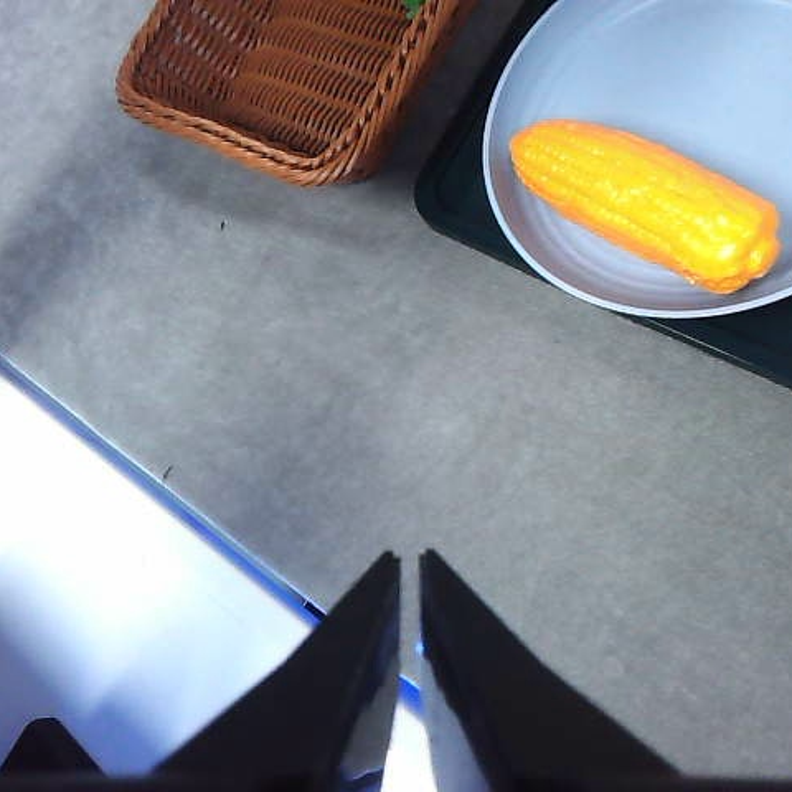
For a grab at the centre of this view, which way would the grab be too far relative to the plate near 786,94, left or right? left
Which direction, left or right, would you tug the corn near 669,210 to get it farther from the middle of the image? right
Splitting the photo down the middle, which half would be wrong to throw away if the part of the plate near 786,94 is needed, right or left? right
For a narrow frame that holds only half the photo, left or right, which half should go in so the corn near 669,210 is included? right
